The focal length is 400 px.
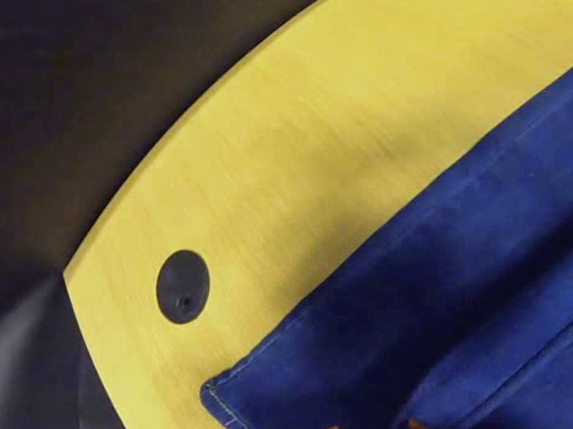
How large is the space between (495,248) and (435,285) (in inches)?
1.18

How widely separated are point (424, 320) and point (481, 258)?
3.7cm

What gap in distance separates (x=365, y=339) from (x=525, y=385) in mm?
70

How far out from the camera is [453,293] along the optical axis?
0.14 meters

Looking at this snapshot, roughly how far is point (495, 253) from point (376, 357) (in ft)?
0.23

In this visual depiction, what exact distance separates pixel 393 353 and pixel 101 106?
225 mm

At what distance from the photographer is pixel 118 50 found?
0.628 ft

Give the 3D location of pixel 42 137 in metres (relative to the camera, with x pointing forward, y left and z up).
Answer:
(0.197, 0.148, 0.056)

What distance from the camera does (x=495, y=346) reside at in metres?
0.12

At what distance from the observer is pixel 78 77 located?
0.19 meters

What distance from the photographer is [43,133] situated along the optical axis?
0.644 feet

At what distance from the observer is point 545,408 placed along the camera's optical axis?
0.10 metres

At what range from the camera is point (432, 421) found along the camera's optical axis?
12.1 cm

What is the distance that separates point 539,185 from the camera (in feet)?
0.45

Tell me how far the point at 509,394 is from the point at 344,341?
7.4 cm

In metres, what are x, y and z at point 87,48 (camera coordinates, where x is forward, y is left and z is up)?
(0.174, 0.111, 0.103)

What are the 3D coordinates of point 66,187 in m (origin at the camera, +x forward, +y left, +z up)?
(0.248, 0.158, 0.026)

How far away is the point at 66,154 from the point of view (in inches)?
8.88
